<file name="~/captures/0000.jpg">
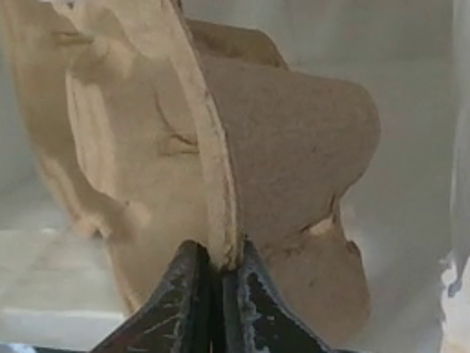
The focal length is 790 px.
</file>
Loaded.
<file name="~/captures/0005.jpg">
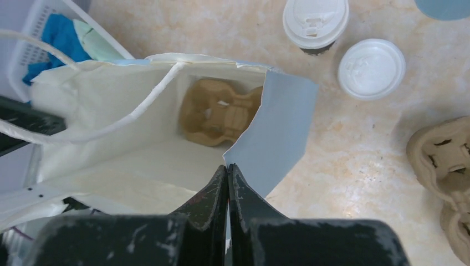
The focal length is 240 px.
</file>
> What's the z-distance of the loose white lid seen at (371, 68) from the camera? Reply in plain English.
Close to 37.5 centimetres.
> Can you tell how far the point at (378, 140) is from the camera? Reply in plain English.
About 41.1 centimetres.
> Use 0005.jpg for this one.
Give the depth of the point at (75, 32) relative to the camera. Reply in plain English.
Approximately 52.1 centimetres.
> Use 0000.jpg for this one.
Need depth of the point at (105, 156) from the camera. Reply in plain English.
The camera is 16.0 centimetres from the point at (105, 156).
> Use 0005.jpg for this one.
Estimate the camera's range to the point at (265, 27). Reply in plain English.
Roughly 46.7 centimetres.
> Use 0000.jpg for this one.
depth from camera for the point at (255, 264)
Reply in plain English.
Close to 12.8 centimetres.
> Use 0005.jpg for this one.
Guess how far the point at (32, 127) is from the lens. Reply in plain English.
The point at (32, 127) sits about 20.5 centimetres away.
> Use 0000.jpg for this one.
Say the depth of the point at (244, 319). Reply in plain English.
The depth is 10.3 centimetres.
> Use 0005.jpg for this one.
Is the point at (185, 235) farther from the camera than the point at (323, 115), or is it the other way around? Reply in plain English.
The point at (323, 115) lies farther out.
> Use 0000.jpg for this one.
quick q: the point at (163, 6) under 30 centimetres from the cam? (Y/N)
Y
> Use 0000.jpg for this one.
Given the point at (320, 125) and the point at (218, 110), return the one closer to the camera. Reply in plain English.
The closer one is the point at (218, 110).
